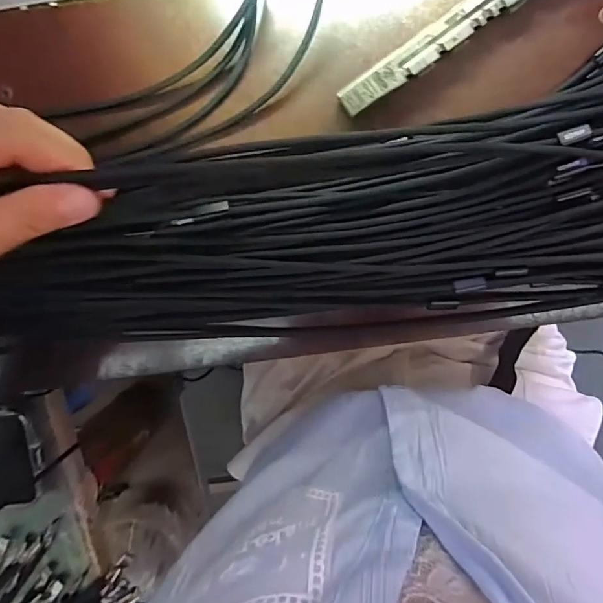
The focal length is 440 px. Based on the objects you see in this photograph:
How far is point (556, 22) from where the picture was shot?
0.684ft

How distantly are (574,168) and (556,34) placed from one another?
8.1 centimetres

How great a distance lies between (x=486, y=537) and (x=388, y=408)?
0.101m

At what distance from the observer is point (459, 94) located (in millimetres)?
228

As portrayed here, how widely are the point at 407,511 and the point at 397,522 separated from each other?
0.035 ft

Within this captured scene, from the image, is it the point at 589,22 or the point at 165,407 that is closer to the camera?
the point at 589,22

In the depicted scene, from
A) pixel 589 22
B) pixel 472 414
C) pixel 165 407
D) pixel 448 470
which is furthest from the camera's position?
pixel 165 407

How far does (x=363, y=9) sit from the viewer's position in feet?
0.722

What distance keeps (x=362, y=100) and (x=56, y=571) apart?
0.427 m

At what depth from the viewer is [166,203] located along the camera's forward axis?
24.9 cm

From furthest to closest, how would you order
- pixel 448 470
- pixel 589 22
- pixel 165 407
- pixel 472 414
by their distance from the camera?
pixel 165 407 > pixel 472 414 > pixel 448 470 > pixel 589 22

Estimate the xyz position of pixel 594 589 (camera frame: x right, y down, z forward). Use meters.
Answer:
(0.131, 0.124, 0.205)

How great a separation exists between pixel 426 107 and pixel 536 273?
11.7cm

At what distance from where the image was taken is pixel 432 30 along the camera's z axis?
0.670 feet

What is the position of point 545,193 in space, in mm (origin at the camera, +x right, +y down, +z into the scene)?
(136, -60, 223)

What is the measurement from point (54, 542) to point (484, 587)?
34.2cm

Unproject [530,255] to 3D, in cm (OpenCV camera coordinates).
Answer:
(13.2, -2.7, 23.6)

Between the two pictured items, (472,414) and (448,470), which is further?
(472,414)

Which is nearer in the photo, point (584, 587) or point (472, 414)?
point (584, 587)

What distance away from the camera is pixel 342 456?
32.1 cm

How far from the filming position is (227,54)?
0.748 ft

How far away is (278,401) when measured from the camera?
18.45 inches

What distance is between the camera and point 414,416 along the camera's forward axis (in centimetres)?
30.7
